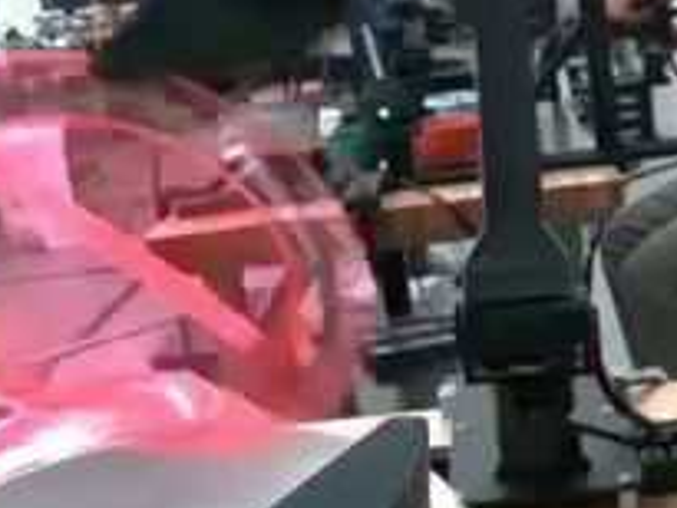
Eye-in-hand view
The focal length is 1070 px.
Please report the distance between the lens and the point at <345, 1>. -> In camera coordinates, the point at <345, 1> has a depth of 407 mm.
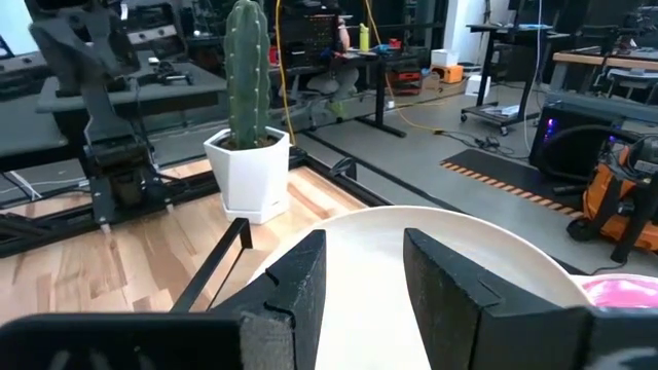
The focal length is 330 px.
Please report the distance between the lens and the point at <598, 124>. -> In camera coordinates, the point at <598, 124> has a depth of 2335 mm.
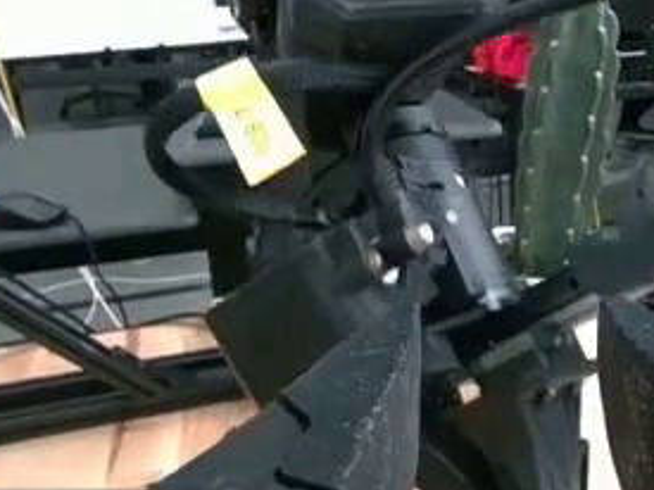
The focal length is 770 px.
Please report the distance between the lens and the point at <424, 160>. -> In camera coordinates, the point at <424, 160> has a depth of 260 mm.
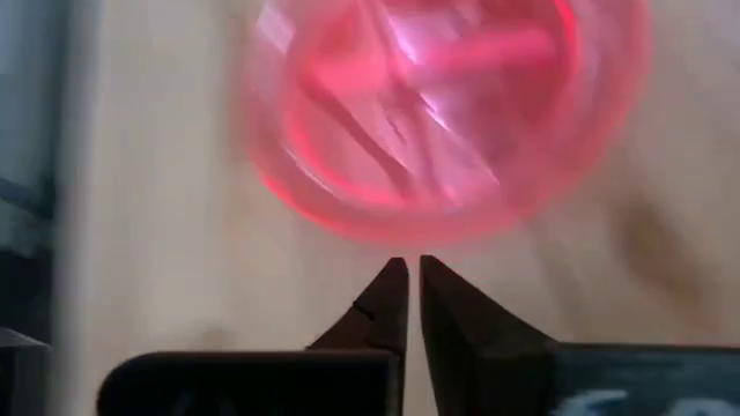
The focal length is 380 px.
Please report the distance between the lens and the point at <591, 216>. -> In camera coordinates, the point at <591, 216> has a depth of 122 mm.
